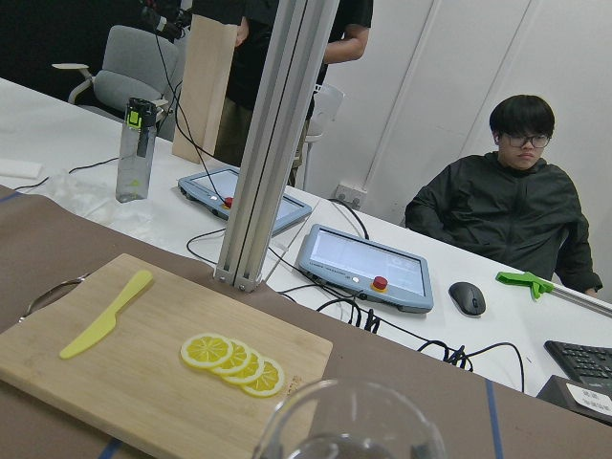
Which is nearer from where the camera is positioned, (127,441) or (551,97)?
(127,441)

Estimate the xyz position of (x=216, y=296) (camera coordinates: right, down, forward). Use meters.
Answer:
(-0.126, 0.096, 0.615)

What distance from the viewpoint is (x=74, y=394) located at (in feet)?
1.406

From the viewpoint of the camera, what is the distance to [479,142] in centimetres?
236.3

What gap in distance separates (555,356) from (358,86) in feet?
5.963

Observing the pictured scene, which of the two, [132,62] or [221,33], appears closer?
[221,33]

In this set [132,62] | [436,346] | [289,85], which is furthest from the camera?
[132,62]

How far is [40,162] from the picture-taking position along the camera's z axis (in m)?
1.061

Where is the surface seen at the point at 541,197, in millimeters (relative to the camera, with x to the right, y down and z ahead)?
(826, -108, 1556)

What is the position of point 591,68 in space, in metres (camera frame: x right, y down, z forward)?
(1.368, -0.769, 2.117)

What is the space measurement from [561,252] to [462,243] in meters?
0.426

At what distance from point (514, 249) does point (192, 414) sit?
1.348 metres

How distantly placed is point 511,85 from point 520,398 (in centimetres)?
199.5

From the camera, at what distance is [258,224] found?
2.009 ft

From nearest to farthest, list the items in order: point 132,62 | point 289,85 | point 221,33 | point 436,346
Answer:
1. point 289,85
2. point 436,346
3. point 221,33
4. point 132,62

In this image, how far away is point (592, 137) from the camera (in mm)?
2238

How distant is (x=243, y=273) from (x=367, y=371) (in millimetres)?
223

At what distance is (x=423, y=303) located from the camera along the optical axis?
3.042ft

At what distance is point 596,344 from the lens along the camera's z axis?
104.2 centimetres

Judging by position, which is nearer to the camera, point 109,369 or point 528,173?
point 109,369

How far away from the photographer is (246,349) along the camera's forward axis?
0.528 meters

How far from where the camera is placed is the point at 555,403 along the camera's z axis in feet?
2.393

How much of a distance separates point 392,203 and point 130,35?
1686mm
